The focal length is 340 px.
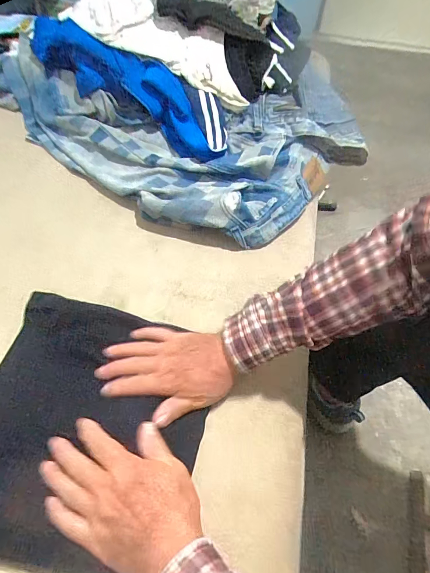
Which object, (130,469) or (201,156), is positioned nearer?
(130,469)

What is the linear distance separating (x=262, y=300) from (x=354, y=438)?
520 mm

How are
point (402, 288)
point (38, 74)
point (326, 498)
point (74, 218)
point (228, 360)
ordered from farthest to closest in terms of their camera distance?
point (38, 74), point (326, 498), point (74, 218), point (228, 360), point (402, 288)

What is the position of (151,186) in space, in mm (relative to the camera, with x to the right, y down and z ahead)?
(-117, -183, 627)

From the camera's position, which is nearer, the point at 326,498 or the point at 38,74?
the point at 326,498

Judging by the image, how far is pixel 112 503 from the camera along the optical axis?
330 millimetres

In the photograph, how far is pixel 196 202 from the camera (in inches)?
22.79

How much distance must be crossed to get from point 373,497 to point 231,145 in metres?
0.76

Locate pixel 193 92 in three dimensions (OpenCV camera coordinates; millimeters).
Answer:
(-42, -387, 682)

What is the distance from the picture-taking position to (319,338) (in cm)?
38.0

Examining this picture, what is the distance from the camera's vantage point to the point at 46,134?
730 mm

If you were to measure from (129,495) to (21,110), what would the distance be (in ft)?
2.70

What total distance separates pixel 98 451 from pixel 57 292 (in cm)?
26.7

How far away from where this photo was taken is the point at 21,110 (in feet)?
2.53

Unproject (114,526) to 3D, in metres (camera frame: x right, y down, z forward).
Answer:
(-0.093, 0.223, 0.317)

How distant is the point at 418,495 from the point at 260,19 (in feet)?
3.20

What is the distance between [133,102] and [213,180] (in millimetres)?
228

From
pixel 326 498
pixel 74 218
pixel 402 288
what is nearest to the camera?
pixel 402 288

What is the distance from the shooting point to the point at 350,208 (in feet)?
3.90

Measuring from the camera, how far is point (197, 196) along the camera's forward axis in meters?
0.59

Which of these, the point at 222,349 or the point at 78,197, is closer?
the point at 222,349

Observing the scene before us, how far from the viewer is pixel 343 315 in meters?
0.35

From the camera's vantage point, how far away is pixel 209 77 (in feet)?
2.21
